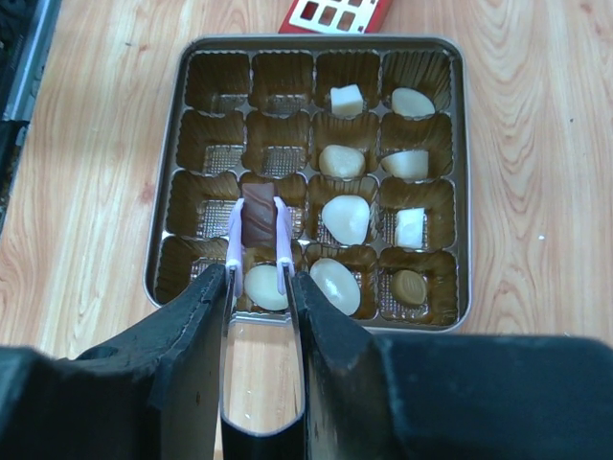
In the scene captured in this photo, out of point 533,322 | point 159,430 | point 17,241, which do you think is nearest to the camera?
point 159,430

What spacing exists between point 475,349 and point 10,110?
406mm

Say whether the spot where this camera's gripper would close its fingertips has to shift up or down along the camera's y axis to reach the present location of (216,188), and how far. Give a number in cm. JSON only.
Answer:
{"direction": "up", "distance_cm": 4.6}

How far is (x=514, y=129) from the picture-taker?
1.003 feet

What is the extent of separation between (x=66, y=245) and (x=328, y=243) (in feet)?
0.647

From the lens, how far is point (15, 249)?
29.8 centimetres

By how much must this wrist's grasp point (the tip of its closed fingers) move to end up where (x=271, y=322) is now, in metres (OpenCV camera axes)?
(-0.002, 0.034, 0.080)

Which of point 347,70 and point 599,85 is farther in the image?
point 599,85

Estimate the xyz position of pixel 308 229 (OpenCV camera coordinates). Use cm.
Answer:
(0.1, 0.0, 27.2)

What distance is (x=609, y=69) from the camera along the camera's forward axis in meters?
0.314

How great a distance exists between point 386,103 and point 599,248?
170mm

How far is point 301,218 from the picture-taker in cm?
27.6

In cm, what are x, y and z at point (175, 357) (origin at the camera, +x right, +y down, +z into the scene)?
(-2.3, 2.3, 7.2)

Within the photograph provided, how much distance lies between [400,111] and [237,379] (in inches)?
8.33

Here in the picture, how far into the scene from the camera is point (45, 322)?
0.284 m

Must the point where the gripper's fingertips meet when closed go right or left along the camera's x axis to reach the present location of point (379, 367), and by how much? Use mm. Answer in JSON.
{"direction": "right", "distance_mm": 23}

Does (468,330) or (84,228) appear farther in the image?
(84,228)

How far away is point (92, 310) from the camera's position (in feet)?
0.936

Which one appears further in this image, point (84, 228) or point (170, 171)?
point (84, 228)

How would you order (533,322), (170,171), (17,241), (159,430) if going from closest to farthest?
1. (159,430)
2. (170,171)
3. (533,322)
4. (17,241)

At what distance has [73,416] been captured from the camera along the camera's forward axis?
0.042 meters

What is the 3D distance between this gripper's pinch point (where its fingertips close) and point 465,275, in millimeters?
129

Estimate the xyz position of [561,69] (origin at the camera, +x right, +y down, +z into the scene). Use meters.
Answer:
(0.188, -0.119, 0.316)

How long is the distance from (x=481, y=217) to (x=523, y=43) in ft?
0.470

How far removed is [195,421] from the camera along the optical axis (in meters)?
0.087

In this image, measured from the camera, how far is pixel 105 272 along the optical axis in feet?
0.956

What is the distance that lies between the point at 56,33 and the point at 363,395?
1.399ft
